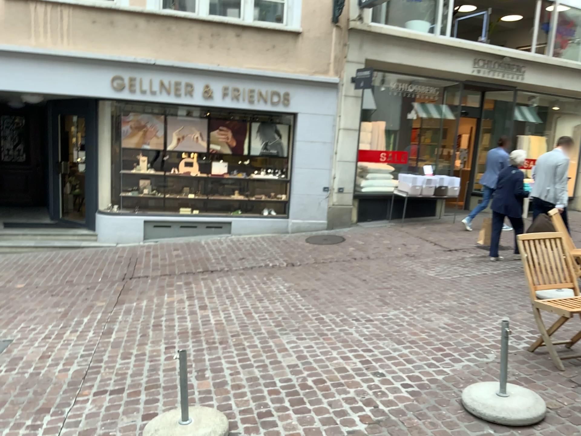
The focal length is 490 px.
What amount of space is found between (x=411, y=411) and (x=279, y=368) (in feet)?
3.37

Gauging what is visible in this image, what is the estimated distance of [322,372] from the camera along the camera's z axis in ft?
11.2

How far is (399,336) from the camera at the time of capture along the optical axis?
409cm

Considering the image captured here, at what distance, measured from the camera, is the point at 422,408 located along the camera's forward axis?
2883mm

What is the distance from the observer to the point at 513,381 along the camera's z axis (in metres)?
3.16

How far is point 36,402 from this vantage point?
3.19 m

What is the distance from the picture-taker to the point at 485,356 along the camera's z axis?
3600 millimetres

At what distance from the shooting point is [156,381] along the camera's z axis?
3.40m

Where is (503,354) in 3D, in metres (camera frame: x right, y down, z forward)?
(1.17, 0.73, 2.60)

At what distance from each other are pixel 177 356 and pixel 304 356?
39.5 inches

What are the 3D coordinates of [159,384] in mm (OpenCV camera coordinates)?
(-879, 1146, 3359)

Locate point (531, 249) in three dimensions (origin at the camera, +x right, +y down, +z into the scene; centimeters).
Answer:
(197, 25, 389)

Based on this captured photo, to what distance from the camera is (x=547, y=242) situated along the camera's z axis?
12.7 feet

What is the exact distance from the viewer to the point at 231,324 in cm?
455
